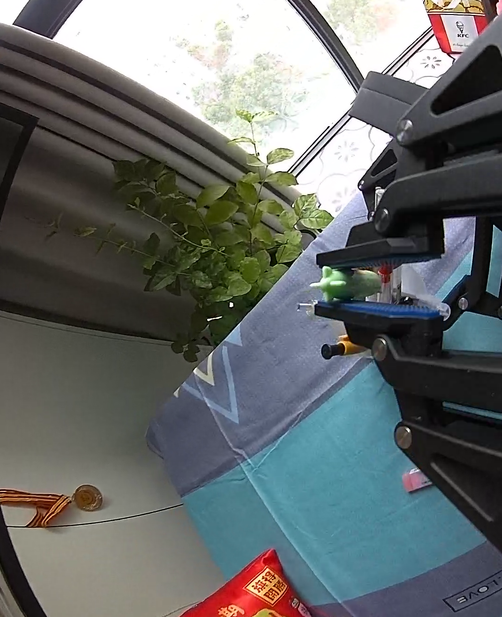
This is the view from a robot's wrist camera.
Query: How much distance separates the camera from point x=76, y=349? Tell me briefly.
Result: About 68.2 cm from the camera.
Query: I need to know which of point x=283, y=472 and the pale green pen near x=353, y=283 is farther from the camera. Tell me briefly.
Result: Point x=283, y=472 is farther.
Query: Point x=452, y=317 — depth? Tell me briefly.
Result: 15.0 cm.
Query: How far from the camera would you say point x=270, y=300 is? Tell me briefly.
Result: I'd say 35.5 cm.
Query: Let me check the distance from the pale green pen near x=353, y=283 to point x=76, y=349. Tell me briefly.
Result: 78.1 cm
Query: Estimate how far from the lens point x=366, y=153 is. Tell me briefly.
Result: The depth is 90.7 cm.
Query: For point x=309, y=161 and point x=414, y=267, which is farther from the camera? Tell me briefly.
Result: That's point x=309, y=161.
